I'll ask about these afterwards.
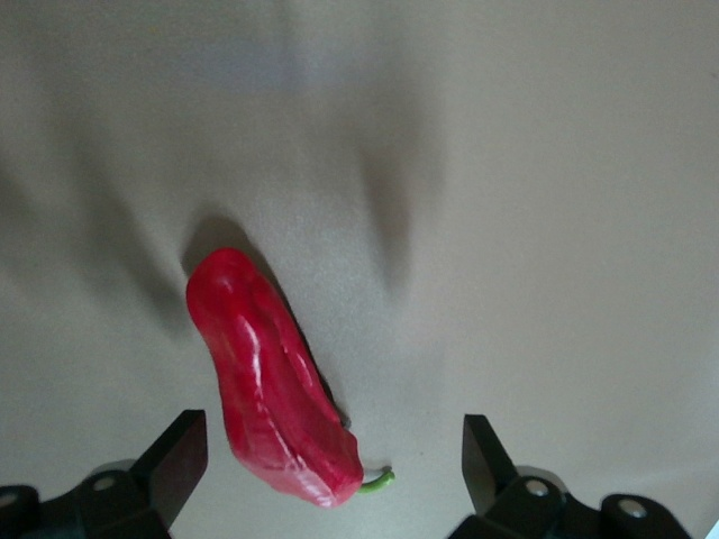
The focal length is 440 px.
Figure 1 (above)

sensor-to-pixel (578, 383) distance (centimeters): 24.9
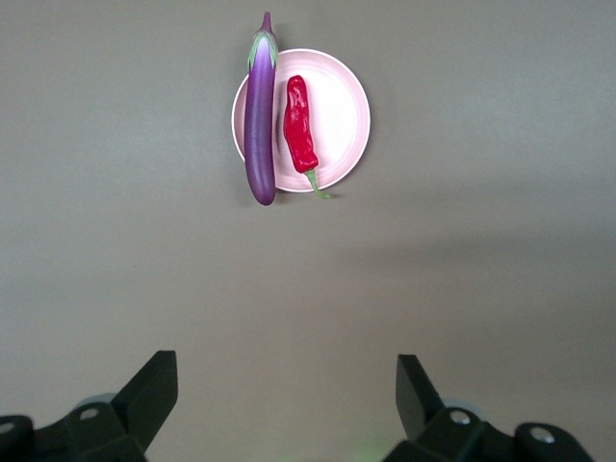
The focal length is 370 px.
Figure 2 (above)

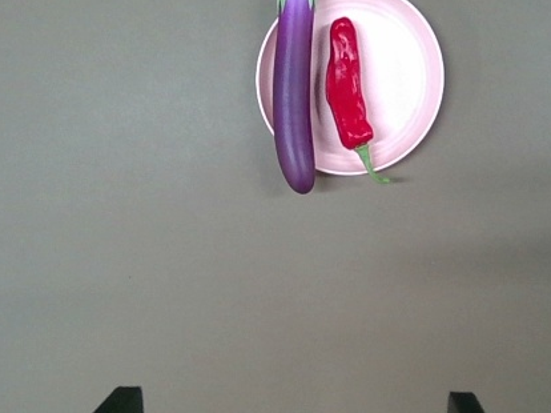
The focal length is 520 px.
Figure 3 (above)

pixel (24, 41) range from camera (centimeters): 63.0
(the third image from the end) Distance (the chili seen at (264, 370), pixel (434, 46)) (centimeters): 12.1
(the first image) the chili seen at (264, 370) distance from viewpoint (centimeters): 15.2
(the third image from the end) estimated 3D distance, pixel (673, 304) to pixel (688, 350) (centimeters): 4.7
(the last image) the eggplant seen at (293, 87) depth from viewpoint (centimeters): 52.1
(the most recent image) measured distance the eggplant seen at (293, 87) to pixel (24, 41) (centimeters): 33.2
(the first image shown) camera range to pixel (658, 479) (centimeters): 34.1
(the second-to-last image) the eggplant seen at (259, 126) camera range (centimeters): 50.0
